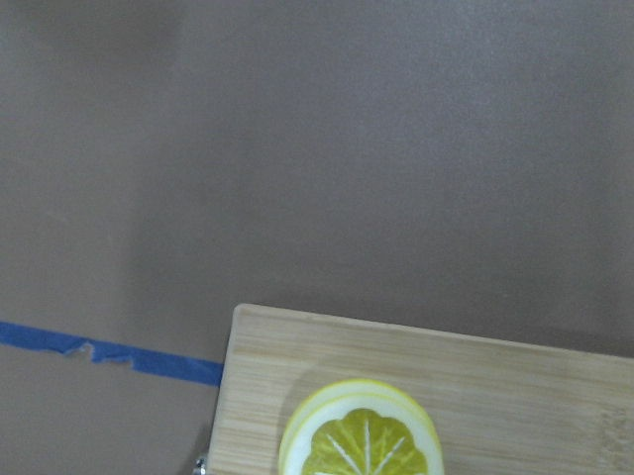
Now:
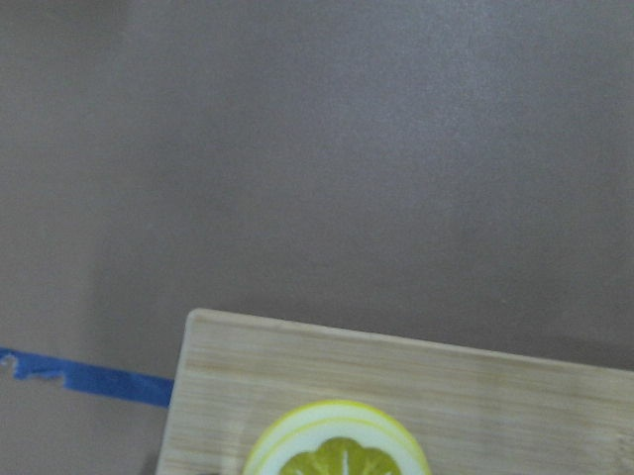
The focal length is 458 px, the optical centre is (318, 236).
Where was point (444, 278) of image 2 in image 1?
[451, 276]
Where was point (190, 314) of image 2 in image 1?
[236, 308]
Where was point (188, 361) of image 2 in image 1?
[236, 347]
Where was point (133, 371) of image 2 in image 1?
[188, 356]
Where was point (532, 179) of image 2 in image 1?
[530, 188]
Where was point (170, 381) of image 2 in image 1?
[219, 364]
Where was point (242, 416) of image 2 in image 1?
[281, 392]
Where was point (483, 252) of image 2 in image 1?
[486, 254]
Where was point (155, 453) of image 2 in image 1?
[208, 424]
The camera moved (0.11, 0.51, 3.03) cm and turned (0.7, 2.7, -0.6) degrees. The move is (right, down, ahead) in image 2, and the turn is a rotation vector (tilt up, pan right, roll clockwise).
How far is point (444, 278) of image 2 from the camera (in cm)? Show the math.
In image 1: (451, 276)
Lens distortion: small
Without the rotation = (451, 276) rotated by (-0.7, -2.7, 0.6) degrees = (428, 282)
Shift in x = 428 − 444 = -16 px
Pixels from centre = 428 − 318 = 110 px
Depth = (focal length × move right − pixels from centre × move ahead) ÷ shift = (458 × 0.11 − 110 × 3.03) ÷ (-16) = (50.38 − 333.3) ÷ (-16) = -282.92 ÷ (-16) = 17.7 cm
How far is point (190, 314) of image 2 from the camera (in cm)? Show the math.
In image 1: (236, 308)
Lens distortion: small
Without the rotation = (236, 308) rotated by (-0.7, -2.7, 0.6) degrees = (213, 313)
Shift in x = 213 − 190 = 23 px
Pixels from centre = 213 − 318 = -105 px
Depth = (focal length × move right − pixels from centre × move ahead) ÷ shift = (458 × 0.11 − (-105) × 3.03) ÷ 23 = (50.38 − (-318.15)) ÷ 23 = 368.53 ÷ 23 = 16.0 cm
